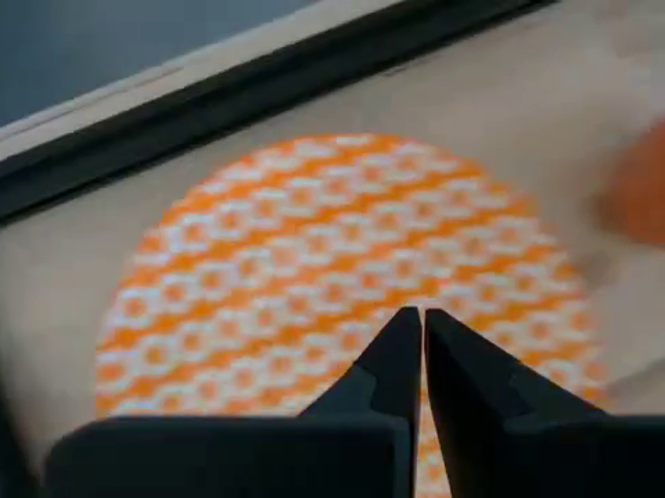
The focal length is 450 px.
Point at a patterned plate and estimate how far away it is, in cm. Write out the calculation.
Pixel: (348, 227)
Opposite edges: (122, 282), (568, 262)
Size in the image = √((568 - 122)² + (282 - 262)²) = 446 px
Physical size ≈ 19.0 cm
Distance from the camera = focal length · physical size / size in the image = 450 · 19.0 / 446 = 19.2 cm
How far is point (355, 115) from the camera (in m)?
0.21
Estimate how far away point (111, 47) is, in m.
0.21
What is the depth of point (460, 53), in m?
0.22
